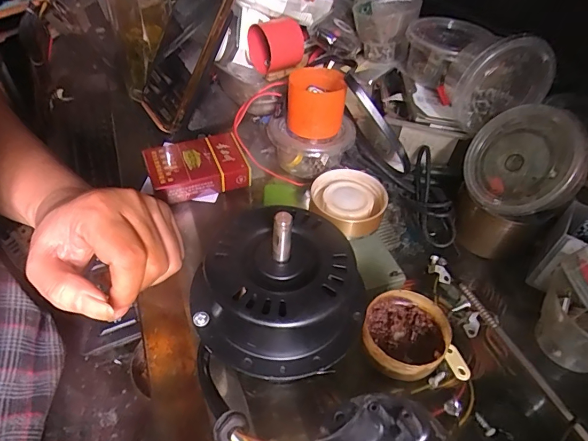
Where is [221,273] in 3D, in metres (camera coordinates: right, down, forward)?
(-0.041, 0.029, 0.232)

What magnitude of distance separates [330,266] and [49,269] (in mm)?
173

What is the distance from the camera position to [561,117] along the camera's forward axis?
0.30 metres

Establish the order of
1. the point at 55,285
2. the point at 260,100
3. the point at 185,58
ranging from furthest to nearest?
1. the point at 185,58
2. the point at 260,100
3. the point at 55,285

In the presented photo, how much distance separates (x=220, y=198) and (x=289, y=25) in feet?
0.60

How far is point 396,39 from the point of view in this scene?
42.6cm

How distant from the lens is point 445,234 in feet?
1.19

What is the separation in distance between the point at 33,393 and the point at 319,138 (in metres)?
0.32

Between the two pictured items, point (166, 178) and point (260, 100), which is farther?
point (260, 100)

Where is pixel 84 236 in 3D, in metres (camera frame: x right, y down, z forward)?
(-0.133, 0.010, 0.257)

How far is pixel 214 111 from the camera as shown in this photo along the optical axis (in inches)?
17.88

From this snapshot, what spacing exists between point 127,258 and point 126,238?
0.01 m

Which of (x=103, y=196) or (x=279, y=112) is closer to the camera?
(x=103, y=196)

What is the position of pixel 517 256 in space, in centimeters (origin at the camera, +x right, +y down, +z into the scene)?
(18.7, 3.0, 36.3)

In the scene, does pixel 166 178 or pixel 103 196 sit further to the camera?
pixel 166 178

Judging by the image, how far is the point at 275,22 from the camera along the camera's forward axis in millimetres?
415

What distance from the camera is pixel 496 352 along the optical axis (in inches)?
12.94

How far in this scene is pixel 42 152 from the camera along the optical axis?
350mm

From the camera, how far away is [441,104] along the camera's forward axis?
0.38 m

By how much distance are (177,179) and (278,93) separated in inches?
5.14

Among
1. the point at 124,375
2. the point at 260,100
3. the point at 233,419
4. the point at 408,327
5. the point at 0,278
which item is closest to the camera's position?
the point at 233,419

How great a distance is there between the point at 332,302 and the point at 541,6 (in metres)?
0.47

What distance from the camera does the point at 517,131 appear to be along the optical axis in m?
0.32
